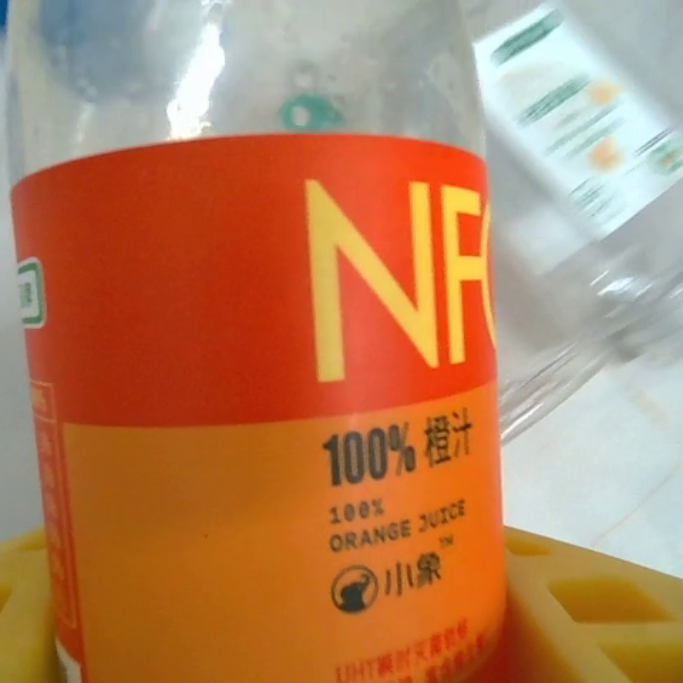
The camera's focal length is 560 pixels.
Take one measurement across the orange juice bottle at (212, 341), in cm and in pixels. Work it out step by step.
Physical span ≈ 5.0 cm
Endpoints: (27, 347), (493, 333)
Apparent span = √((493 − 27)² + (347 − 333)²) = 466 px
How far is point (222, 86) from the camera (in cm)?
5.2
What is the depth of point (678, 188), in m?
0.201
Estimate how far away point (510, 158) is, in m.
0.197
